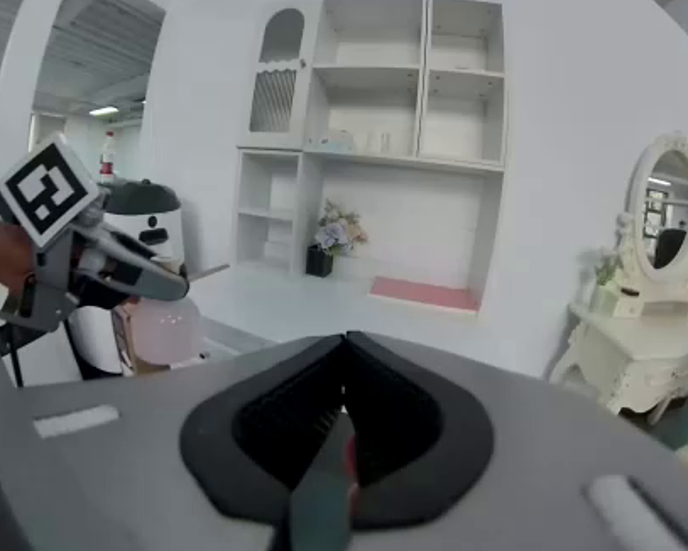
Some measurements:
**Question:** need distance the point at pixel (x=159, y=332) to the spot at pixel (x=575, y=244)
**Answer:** 134.8 centimeters

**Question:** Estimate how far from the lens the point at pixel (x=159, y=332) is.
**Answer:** 22.1 centimeters

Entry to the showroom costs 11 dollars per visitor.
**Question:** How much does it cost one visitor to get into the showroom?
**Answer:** 11 dollars

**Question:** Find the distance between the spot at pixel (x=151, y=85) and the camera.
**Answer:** 118.6 centimeters

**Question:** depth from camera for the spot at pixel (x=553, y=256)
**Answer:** 91.7 centimeters

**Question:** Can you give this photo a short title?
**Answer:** White Room Through a Gripper's Eye

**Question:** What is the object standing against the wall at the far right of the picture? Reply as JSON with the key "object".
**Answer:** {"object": "white vanity table with an oval mirror"}

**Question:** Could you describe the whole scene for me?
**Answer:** This is a wide-angle view of a bright room with white walls and built-in white shelving, seen past a grey and black gripper in the foreground. Another piece of equipment with a black-and-white square marker reaches in from the left. The room also holds a dark-topped white appliance, an arrangement of flowers, and some ornate pale furniture.

